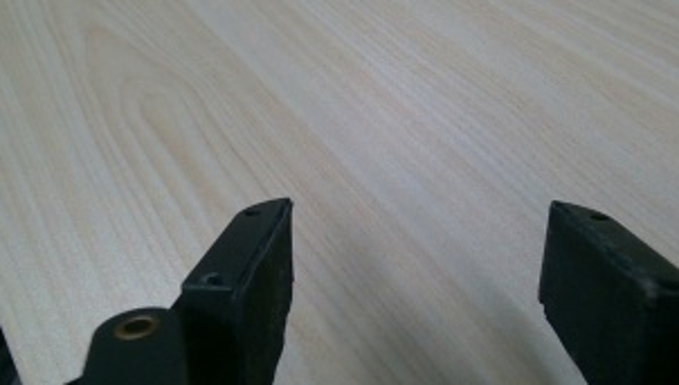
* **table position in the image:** (401, 64)
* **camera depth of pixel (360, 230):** 13.9cm
